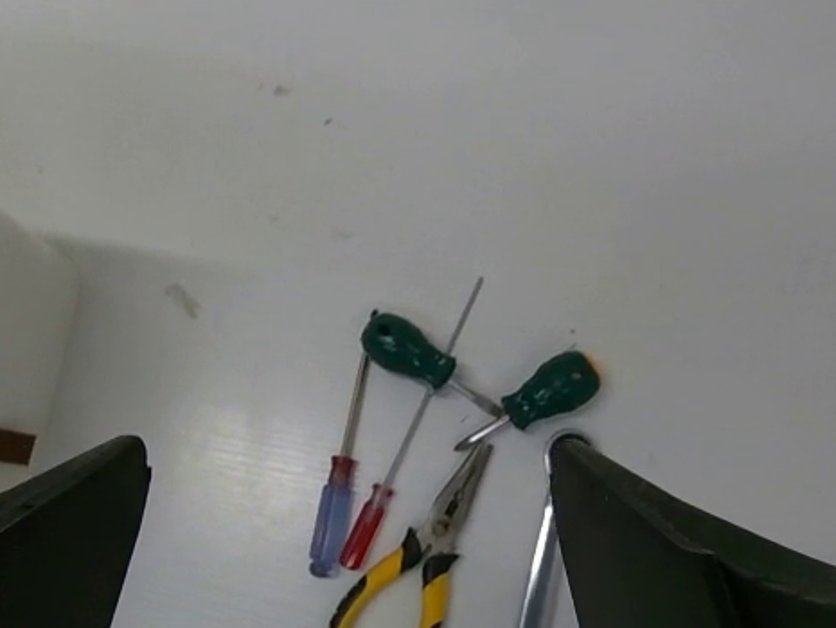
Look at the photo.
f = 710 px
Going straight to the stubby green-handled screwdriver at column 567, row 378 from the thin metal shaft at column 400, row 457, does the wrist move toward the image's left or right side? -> right
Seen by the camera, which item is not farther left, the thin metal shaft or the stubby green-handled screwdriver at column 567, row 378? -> the stubby green-handled screwdriver
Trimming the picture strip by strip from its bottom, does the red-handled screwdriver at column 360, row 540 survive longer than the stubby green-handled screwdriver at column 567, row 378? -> no
